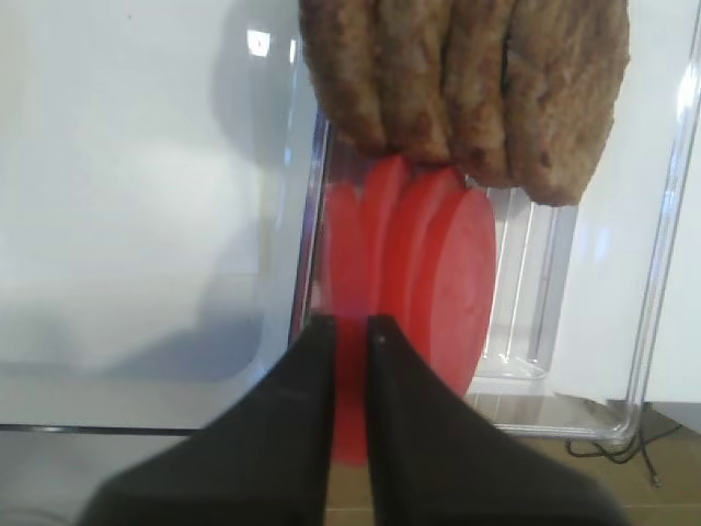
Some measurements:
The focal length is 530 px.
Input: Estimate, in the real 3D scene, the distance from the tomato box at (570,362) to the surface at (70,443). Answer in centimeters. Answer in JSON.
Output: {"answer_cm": 21.1}
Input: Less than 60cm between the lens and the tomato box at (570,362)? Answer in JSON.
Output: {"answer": true}
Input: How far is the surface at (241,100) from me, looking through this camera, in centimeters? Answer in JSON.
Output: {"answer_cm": 20.3}
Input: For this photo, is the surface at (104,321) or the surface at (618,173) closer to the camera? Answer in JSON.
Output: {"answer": "surface at (104,321)"}
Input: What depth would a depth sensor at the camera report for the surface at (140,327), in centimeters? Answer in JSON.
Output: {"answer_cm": 20.4}
